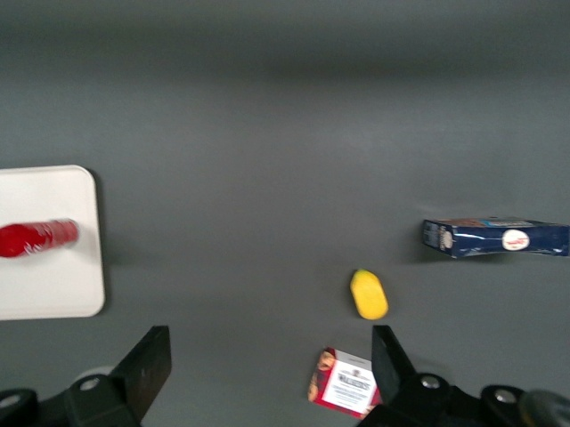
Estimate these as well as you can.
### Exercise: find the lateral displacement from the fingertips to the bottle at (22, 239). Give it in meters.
0.343 m to the left

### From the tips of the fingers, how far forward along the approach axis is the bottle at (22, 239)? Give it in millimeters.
approximately 291 mm

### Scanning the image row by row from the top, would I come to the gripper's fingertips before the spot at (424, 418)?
yes

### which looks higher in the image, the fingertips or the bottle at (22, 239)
the bottle at (22, 239)

